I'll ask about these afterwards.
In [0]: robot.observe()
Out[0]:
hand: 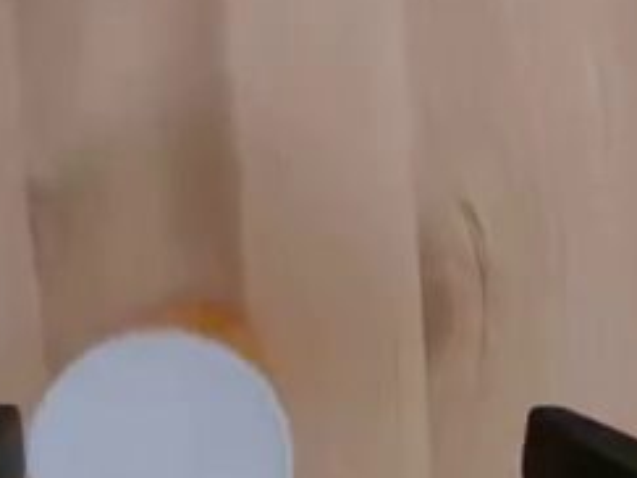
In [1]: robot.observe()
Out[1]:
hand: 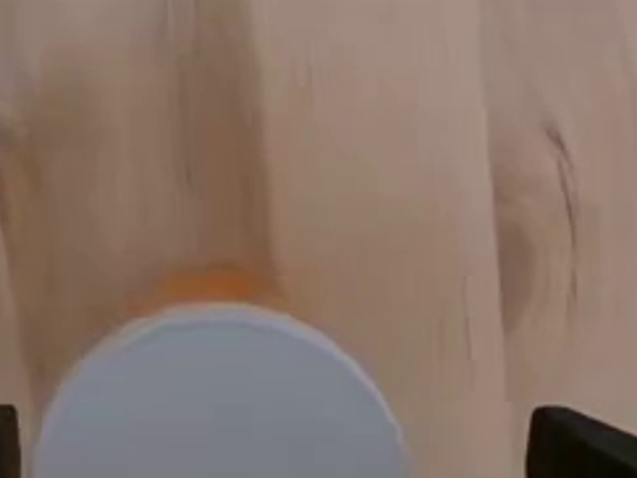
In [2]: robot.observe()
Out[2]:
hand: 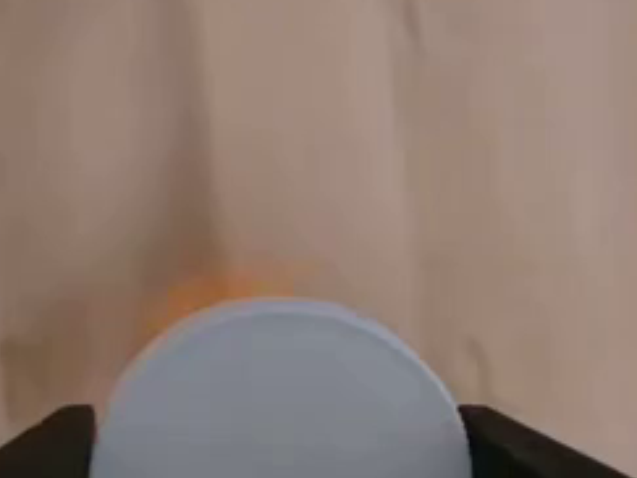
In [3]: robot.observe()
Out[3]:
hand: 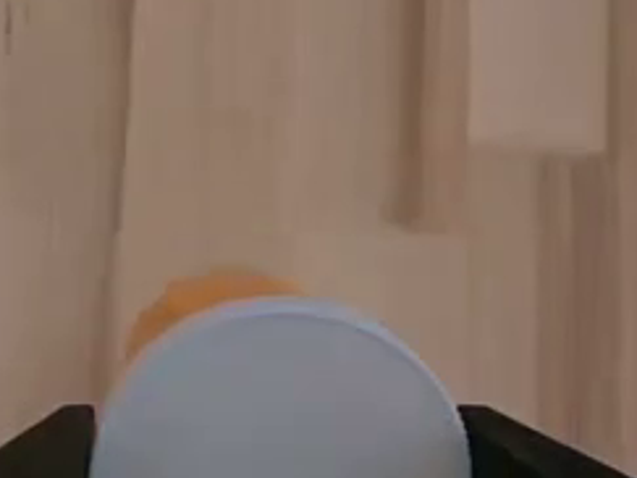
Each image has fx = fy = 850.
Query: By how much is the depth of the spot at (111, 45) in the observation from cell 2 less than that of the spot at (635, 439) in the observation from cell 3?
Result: 2.5in.
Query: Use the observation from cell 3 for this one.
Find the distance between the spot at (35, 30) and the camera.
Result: 8.3in.
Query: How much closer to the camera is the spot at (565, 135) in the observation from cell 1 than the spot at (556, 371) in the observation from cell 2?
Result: 1.2in.
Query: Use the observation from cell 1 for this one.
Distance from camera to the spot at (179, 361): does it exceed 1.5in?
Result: Yes.
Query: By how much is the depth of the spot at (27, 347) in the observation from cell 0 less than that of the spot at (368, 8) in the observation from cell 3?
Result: 1.6in.
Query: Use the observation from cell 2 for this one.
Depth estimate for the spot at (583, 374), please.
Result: 7.8in.
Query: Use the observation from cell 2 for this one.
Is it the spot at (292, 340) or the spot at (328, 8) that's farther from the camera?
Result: The spot at (328, 8).
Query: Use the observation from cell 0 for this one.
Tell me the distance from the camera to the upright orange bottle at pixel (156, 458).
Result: 5.4in.
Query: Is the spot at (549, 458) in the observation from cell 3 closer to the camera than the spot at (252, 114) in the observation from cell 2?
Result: Yes.
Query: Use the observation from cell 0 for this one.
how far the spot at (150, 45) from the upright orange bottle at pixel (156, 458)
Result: 4.0in.
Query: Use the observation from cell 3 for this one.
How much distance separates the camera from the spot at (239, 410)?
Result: 3.7in.
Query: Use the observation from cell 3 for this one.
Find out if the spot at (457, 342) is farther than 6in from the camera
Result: Yes.
